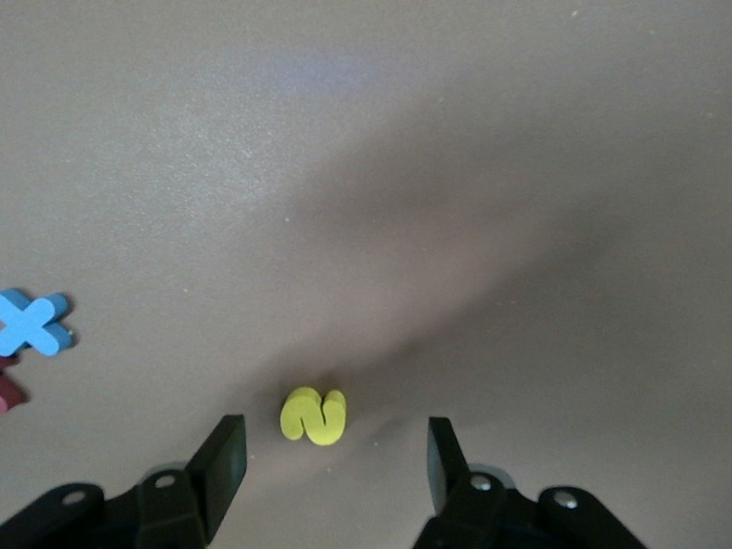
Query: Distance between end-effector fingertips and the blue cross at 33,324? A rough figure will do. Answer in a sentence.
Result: Measured from the fingertips, the blue cross at 33,324 is 120 mm away.
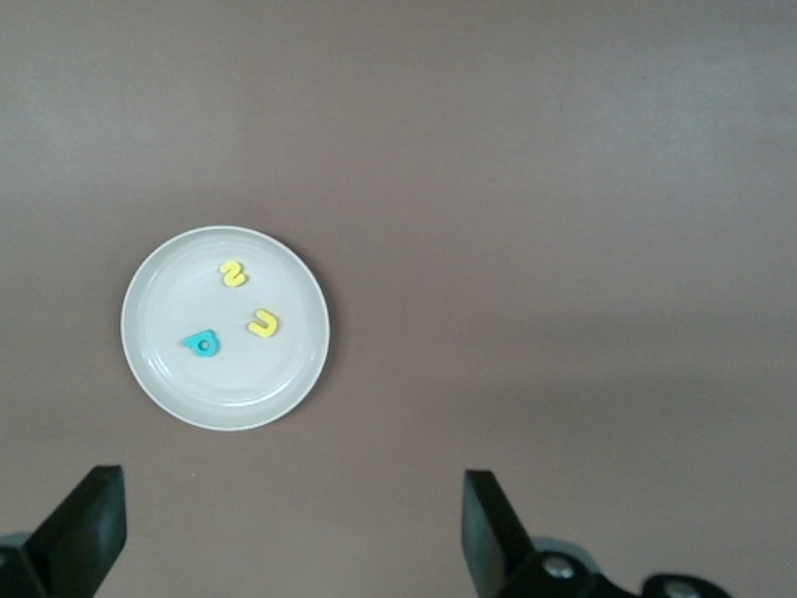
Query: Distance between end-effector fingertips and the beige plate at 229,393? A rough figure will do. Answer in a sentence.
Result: Measured from the fingertips, the beige plate is 423 mm away.
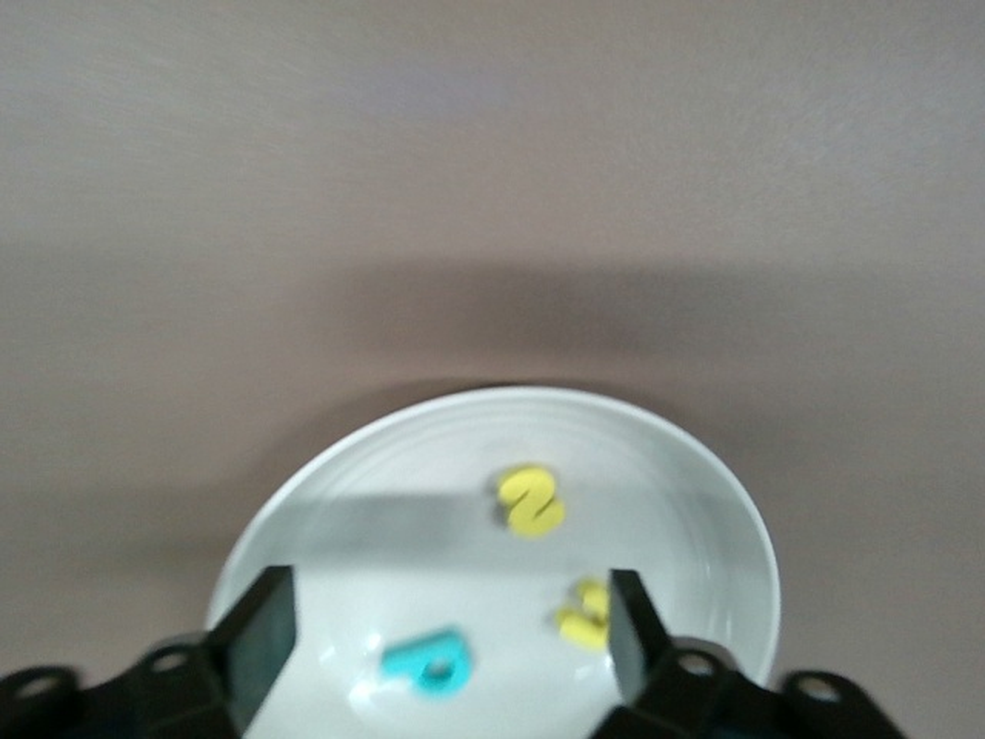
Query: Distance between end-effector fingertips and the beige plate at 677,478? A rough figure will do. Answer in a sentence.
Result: Measured from the fingertips, the beige plate at 677,478 is 93 mm away.
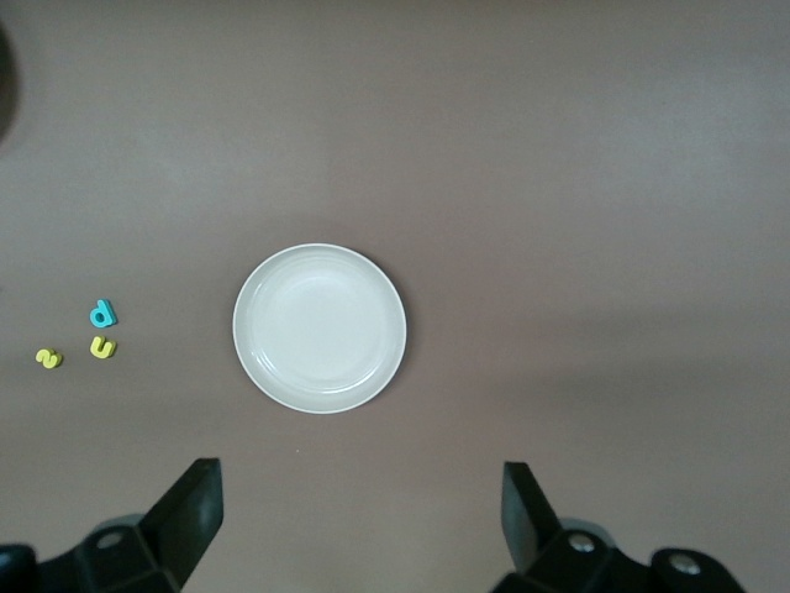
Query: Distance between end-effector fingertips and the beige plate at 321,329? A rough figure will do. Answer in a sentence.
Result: Measured from the fingertips, the beige plate is 408 mm away.
